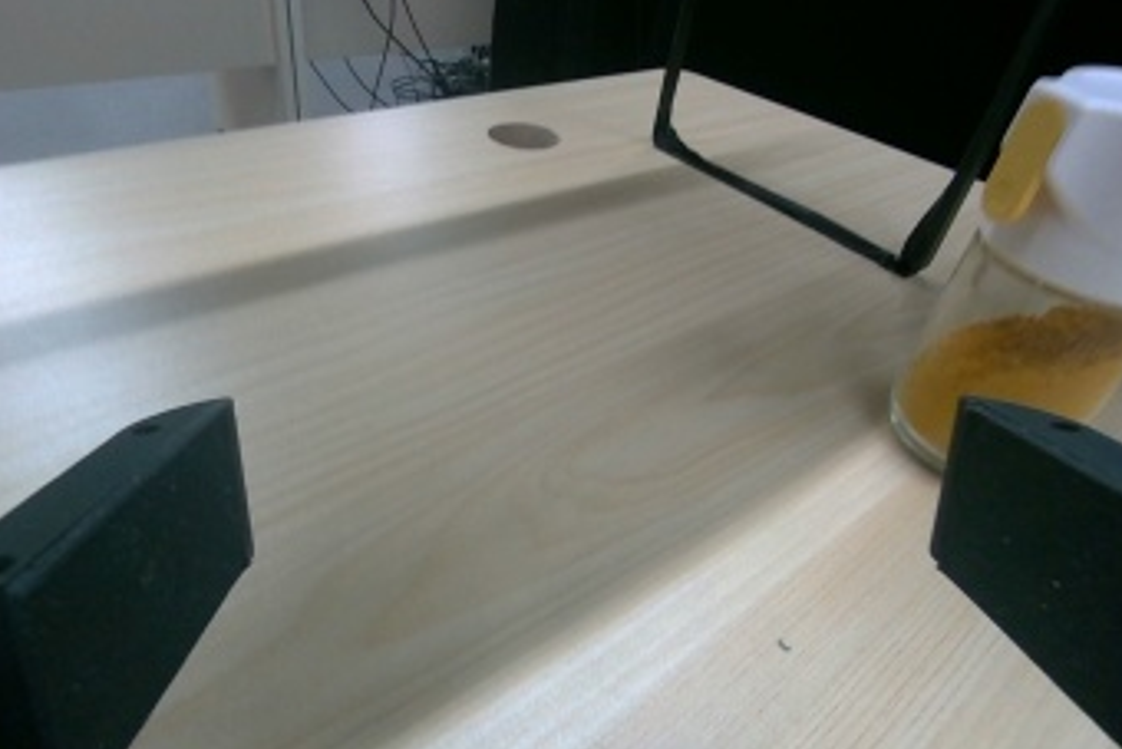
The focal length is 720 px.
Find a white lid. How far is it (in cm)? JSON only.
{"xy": [1107, 193], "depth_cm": 19.6}
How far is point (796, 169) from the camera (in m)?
0.50
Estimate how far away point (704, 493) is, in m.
0.25
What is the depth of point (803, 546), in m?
0.23
